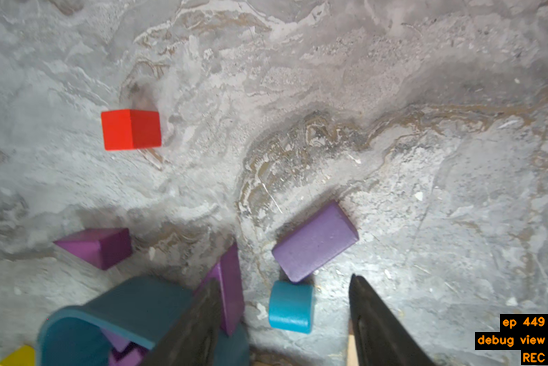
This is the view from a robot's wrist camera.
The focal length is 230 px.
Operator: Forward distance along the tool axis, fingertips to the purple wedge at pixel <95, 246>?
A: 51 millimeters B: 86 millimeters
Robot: B
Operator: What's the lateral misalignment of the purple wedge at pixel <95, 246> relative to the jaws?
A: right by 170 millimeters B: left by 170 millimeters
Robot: B
